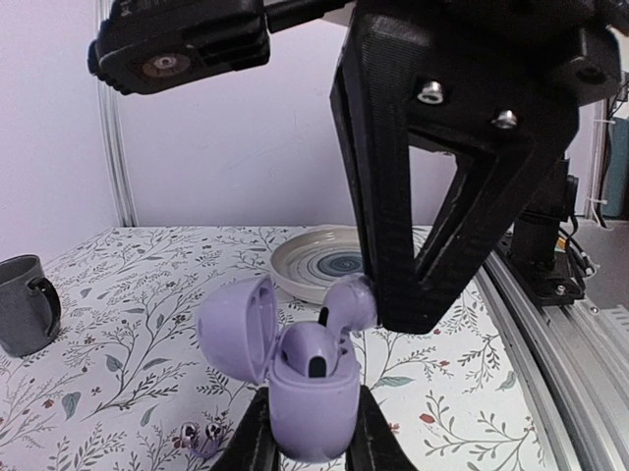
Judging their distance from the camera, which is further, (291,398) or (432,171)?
(432,171)

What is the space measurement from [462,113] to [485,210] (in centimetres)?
2.6

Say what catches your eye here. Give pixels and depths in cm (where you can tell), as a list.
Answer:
- seated earbud [307,351]: 6.6 cm
- charging case [313,392]: 6.0 cm
- table [147,294]: 38.3 cm
- mug [21,302]

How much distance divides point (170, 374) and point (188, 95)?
54.3cm

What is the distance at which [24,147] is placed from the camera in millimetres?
436

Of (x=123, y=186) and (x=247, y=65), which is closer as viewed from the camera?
(x=247, y=65)

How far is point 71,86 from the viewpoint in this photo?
0.526 metres

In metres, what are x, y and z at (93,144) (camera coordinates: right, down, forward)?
(-0.478, -0.191, 0.613)

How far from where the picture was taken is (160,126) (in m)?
0.635

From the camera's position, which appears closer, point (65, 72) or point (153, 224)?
point (65, 72)

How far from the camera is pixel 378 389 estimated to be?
0.228m

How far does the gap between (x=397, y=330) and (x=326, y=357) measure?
1.25 inches

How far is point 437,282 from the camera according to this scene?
0.085 m

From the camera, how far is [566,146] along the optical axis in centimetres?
6.8

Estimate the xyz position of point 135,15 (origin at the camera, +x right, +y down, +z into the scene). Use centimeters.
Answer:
(-4.6, -5.7, 6.7)

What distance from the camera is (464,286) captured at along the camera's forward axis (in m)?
0.086

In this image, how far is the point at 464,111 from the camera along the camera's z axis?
71 millimetres

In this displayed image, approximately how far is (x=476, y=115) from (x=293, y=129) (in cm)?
54.3
